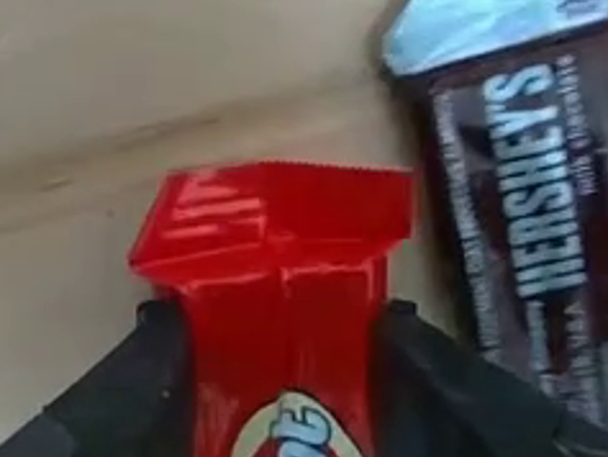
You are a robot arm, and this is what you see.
Input: What's the camera depth reading for the spot at (339,188)? (in cm) Use a full sentence.
Output: The scene depth at the spot at (339,188) is 9.9 centimetres.
Input: What's the camera depth reading for the glossy red Kit Kat bar at pixel (280,396)? (in cm) Use a full sentence.
Output: The scene depth at the glossy red Kit Kat bar at pixel (280,396) is 9.8 centimetres.
Input: What's the camera depth reading for the spot at (368,224)? (in cm) Use a full sentence.
Output: The scene depth at the spot at (368,224) is 9.8 centimetres.
Input: What's the camera depth reading for the spot at (168,260)? (in cm) Use a full sentence.
Output: The scene depth at the spot at (168,260) is 9.6 centimetres.
